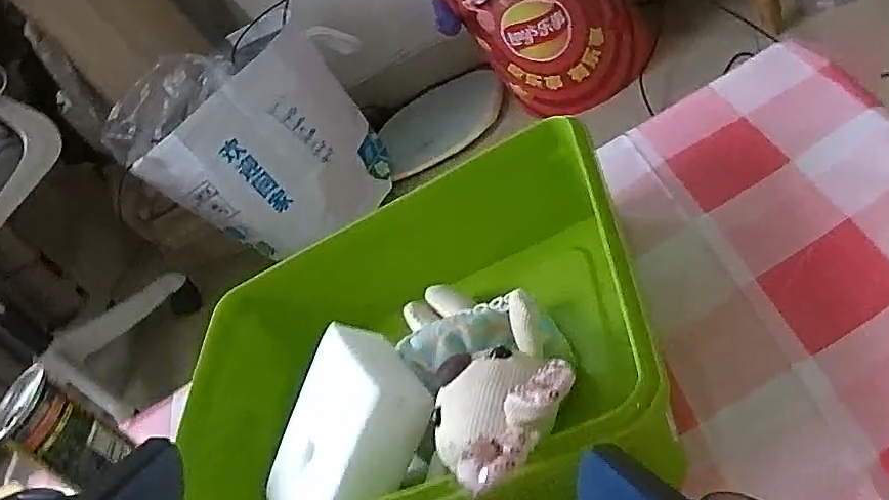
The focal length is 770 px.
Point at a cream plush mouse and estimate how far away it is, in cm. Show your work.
Pixel: (472, 405)
Endpoints: (439, 461), (541, 351)
Apparent size = sqrt((541 - 439)**2 + (461 - 351)**2) = 150 px
Real size ~ 5.4 cm
Distance = focal length * real size / apparent size = 770 * 5.4 / 150 = 27.7 cm
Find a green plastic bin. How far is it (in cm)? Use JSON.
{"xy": [523, 215], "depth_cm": 41.5}
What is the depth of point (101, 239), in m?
1.817
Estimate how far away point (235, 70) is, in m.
1.159
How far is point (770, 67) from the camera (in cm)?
39.8
